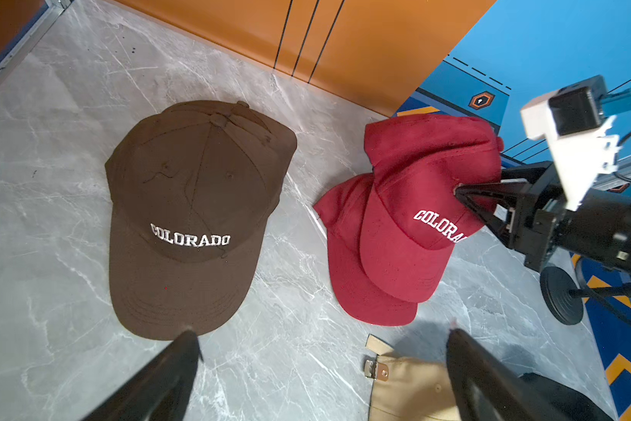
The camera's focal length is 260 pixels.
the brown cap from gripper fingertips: 20 cm
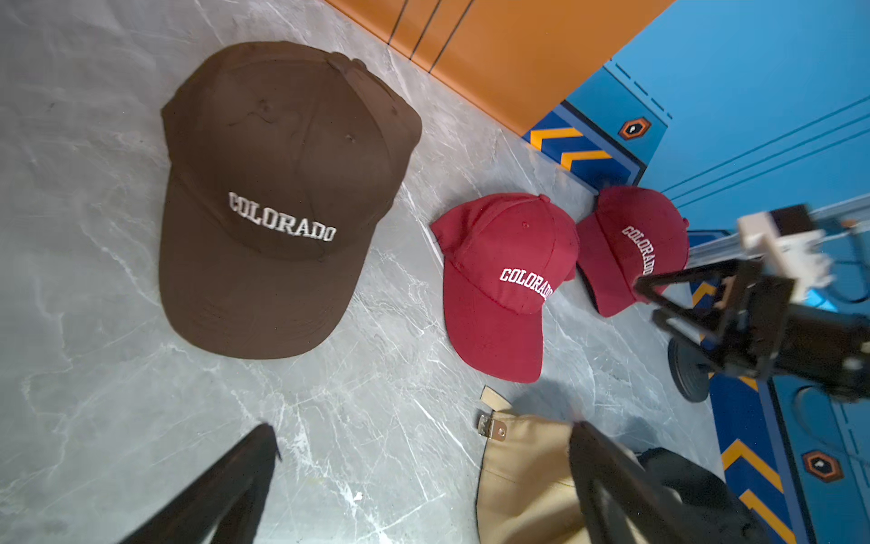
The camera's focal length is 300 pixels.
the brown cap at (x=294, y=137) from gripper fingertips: 18 cm
